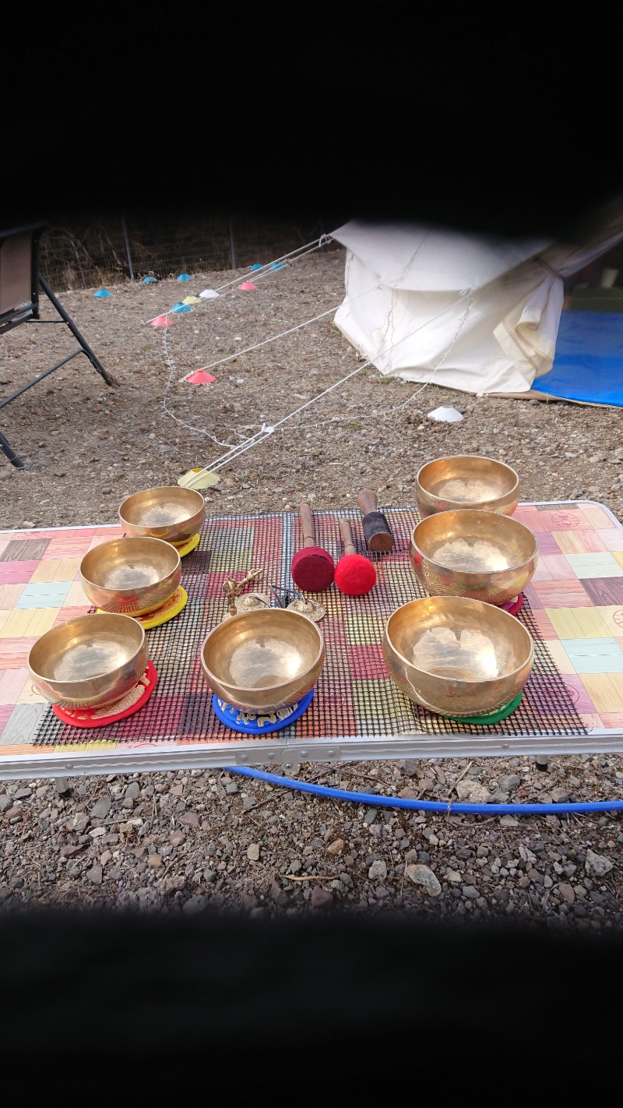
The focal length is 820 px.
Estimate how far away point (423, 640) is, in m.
1.247
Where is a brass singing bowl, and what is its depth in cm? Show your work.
Position in the image: (457, 655)
Edges: (383, 638), (530, 669)
Span in the image = √((530 - 383)² + (669 - 638)²) = 150 px
Physical span ≈ 22.1 cm
Distance = focal length · physical span / span in the image = 820 · 22.1 / 150 = 120.8 cm
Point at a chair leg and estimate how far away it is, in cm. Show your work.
Position in the image: (75, 333)
Edges: (39, 275), (110, 385)
Span in the image = √((110 - 39)² + (385 - 275)²) = 131 px
Physical span ≈ 54.1 cm
Distance = focal length · physical span / span in the image = 820 · 54.1 / 131 = 338.6 cm
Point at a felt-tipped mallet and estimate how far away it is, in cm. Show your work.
Position in the image: (311, 559)
Edges: (304, 501), (315, 592)
Span in the image = √((315 - 304)² + (592 - 501)²) = 92 px
Physical span ≈ 15.4 cm
Distance = focal length · physical span / span in the image = 820 · 15.4 / 92 = 137.3 cm
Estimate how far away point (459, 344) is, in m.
3.255
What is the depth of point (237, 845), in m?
1.622
